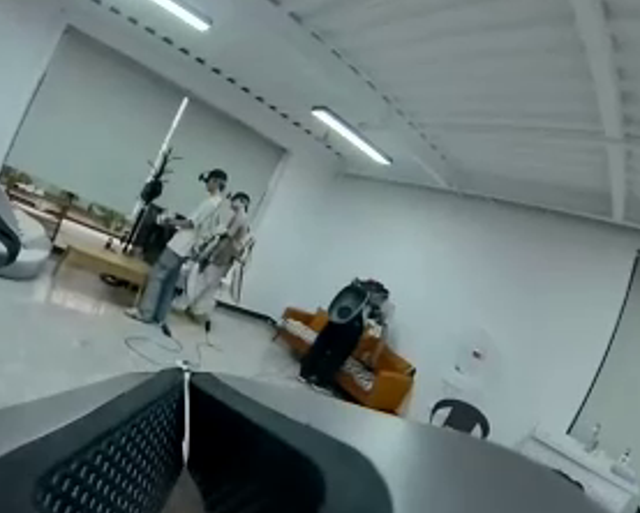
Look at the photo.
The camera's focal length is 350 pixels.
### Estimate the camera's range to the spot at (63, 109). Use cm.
Around 286.5 centimeters

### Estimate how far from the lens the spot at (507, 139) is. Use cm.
Around 302.2 centimeters

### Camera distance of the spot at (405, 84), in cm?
Around 277.3 centimeters

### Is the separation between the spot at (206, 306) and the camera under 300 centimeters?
No

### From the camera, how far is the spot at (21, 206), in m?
Around 2.712 meters

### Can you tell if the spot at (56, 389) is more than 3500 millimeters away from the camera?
No

